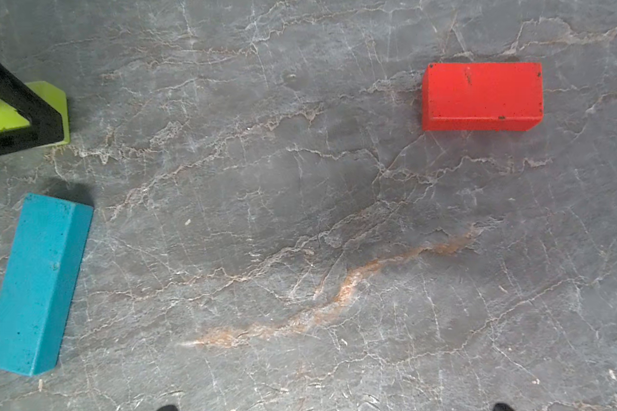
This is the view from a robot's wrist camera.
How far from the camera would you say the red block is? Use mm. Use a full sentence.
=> The red block lies at roughly 176 mm from the camera.
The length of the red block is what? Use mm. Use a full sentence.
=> At its longest, the red block measures roughly 64 mm.
